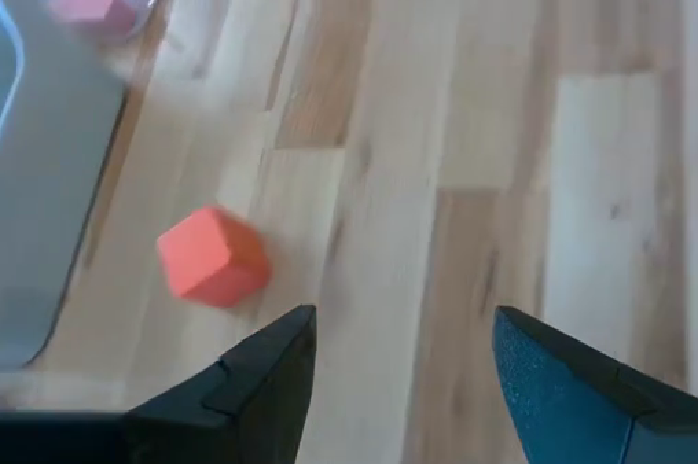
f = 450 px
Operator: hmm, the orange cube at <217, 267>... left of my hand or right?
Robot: Left.
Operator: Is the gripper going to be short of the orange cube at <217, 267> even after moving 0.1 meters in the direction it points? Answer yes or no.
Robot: No.
